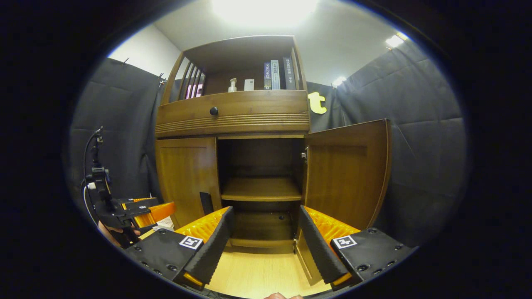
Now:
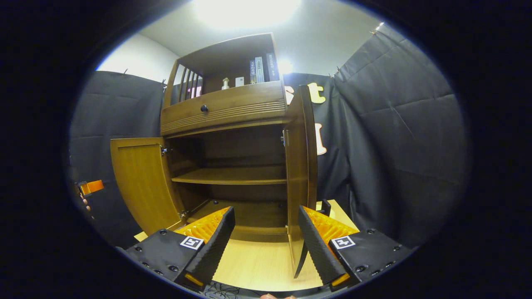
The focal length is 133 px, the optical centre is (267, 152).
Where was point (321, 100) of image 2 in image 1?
[322, 110]
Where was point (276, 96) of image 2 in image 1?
[300, 107]
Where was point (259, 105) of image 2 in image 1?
[280, 115]
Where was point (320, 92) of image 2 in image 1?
[321, 102]
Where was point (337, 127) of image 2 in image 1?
hidden
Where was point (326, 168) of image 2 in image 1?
hidden
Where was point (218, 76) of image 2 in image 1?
[225, 75]
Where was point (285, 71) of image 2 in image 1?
hidden
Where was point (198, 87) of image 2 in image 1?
[200, 85]
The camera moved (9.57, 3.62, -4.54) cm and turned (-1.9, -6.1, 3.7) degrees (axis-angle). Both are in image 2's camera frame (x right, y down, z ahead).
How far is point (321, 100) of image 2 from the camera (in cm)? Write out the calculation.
Match in image 1: (322, 110)
Lens distortion: too large to triangulate
Estimated depth ≈ 109.8 cm
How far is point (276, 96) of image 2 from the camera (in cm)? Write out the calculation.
Match in image 1: (300, 107)
Lens distortion: too large to triangulate
Estimated depth ≈ 39.9 cm
